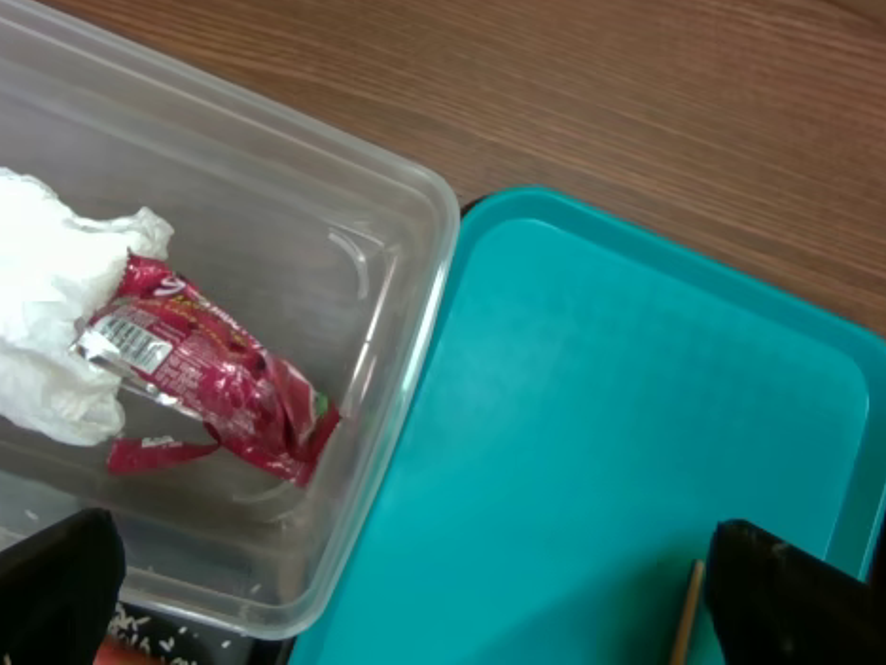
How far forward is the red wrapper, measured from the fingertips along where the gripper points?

Looks like 15.2 cm.

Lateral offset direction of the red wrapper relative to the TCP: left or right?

Left!

